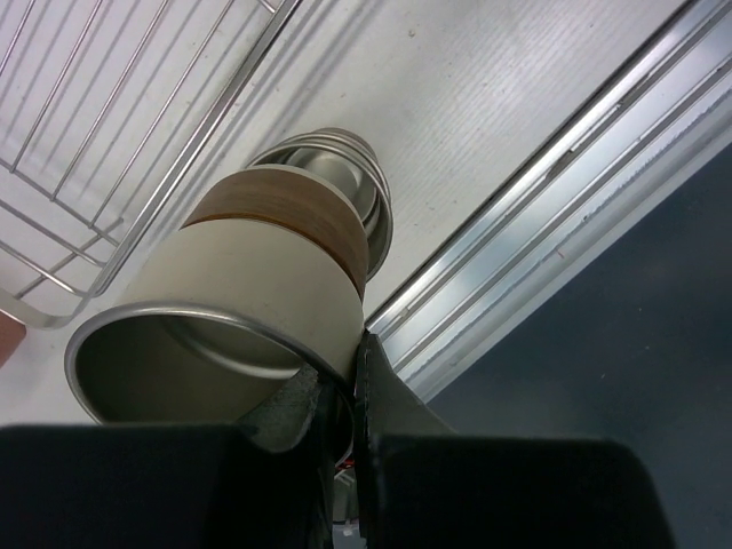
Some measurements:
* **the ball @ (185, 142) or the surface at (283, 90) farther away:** not in frame
* **camera depth of the cream tumbler @ (269, 292):** 106 mm
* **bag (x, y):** no bag visible
